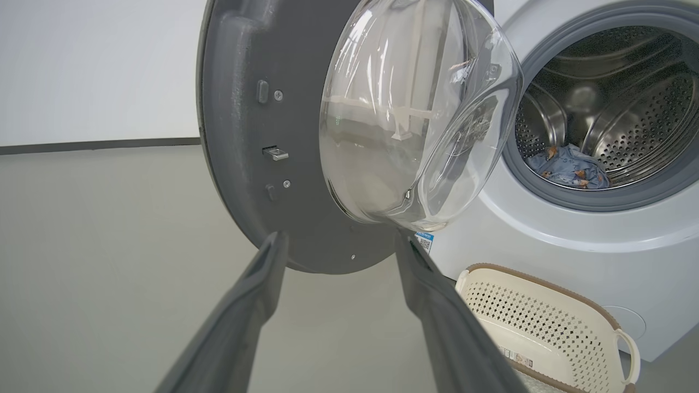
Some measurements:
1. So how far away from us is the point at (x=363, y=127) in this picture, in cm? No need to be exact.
22
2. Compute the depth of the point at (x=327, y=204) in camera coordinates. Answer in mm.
263
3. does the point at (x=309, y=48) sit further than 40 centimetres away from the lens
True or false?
false
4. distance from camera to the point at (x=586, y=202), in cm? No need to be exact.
46
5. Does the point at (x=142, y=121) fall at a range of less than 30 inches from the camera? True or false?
false
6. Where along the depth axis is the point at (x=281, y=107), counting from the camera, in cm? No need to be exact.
19
